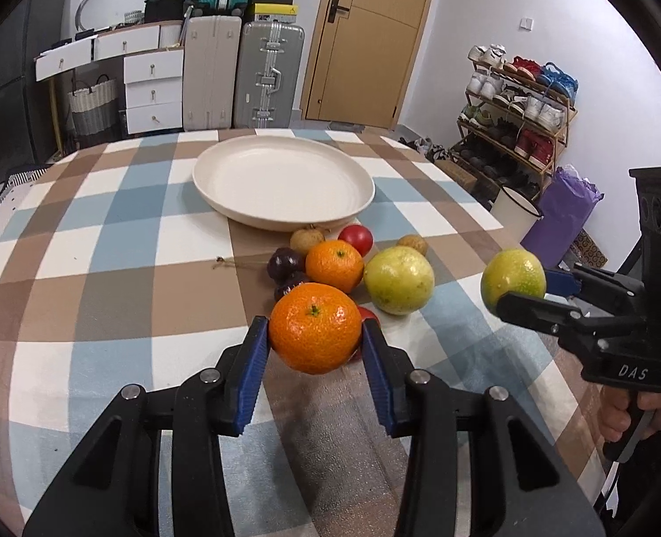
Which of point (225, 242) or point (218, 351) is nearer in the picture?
point (218, 351)

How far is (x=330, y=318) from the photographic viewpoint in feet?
0.397

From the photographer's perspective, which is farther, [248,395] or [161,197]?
[161,197]

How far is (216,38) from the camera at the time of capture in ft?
3.528

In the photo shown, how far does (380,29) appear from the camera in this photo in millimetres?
1917

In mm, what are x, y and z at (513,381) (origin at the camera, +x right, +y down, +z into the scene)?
(192, 119, 218)

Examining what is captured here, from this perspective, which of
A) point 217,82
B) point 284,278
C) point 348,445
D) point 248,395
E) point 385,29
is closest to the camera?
point 248,395

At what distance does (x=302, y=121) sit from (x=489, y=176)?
5.777 ft

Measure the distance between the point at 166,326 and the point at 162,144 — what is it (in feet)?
1.260

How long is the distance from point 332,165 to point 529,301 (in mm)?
360

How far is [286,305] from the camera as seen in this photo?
126mm

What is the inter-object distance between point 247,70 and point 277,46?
260mm

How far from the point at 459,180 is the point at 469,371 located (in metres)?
1.737

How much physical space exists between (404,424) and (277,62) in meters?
1.938

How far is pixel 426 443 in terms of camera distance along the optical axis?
0.172 ft

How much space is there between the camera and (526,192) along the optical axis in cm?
140.4

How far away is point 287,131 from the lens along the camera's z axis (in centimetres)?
53.0

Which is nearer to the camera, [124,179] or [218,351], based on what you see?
[218,351]

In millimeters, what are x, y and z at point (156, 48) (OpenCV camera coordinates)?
(-1021, -1305, 955)

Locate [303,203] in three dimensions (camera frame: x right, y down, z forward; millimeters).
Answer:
(-34, -82, 339)

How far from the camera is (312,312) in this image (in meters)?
0.122

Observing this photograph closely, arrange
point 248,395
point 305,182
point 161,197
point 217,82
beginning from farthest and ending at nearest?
point 217,82 > point 305,182 > point 161,197 > point 248,395

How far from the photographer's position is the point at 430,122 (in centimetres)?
252.3
